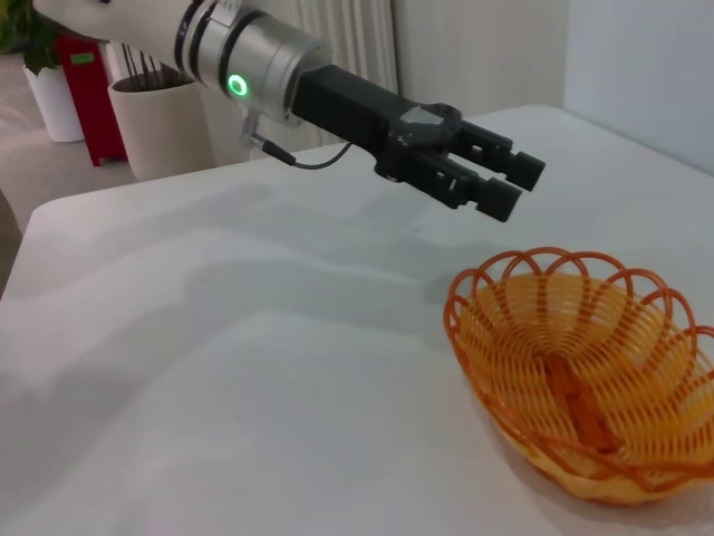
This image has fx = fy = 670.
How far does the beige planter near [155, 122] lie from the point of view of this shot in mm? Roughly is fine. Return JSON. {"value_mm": 2109}
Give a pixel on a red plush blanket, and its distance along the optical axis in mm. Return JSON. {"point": null, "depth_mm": null}
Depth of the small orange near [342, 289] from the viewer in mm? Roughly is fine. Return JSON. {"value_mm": null}
